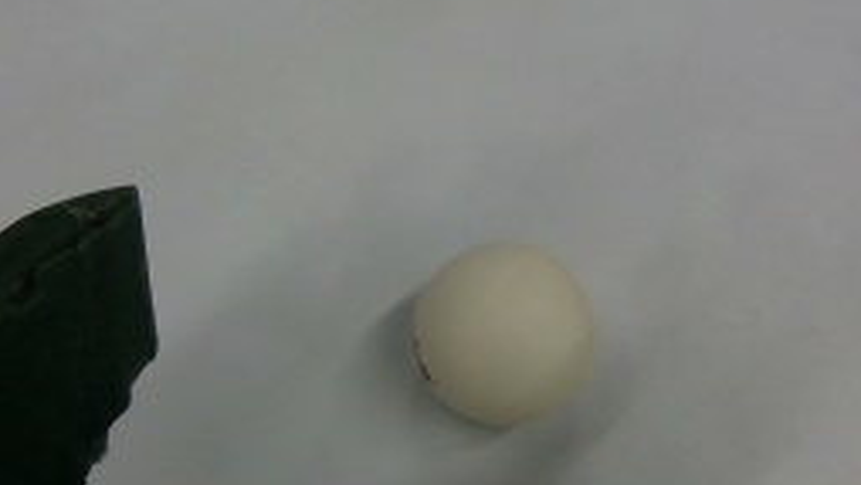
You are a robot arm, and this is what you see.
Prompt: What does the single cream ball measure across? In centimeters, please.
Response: 3.9 cm

